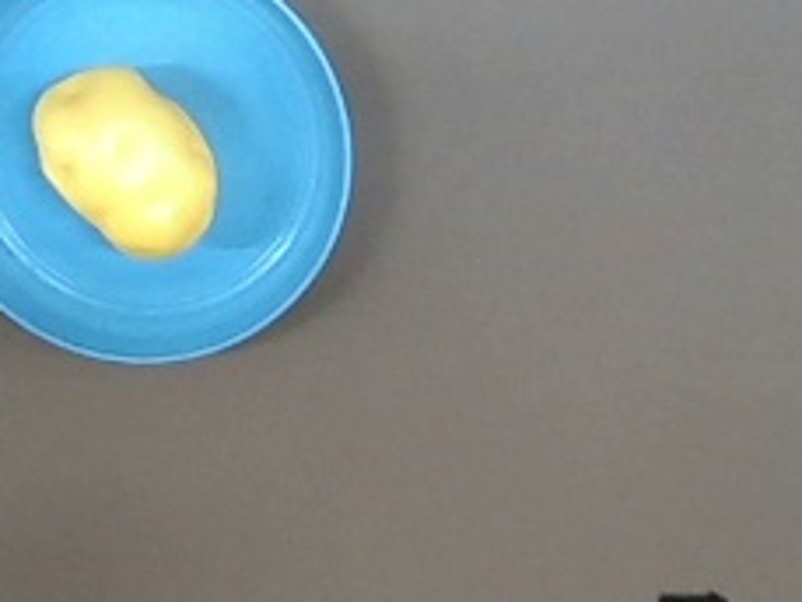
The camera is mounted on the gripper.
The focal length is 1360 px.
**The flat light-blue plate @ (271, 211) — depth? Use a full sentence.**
The flat light-blue plate @ (271, 211) appears at a camera distance of 63.1 centimetres.

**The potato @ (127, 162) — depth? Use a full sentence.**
The potato @ (127, 162) appears at a camera distance of 57.6 centimetres.

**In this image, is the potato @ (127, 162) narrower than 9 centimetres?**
yes

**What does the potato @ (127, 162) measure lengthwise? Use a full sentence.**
Tip to tip, the potato @ (127, 162) measures about 9.1 centimetres.

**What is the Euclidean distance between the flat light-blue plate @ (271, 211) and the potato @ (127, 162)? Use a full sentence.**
Measured point to point, the flat light-blue plate @ (271, 211) and the potato @ (127, 162) are 8.3 centimetres apart.

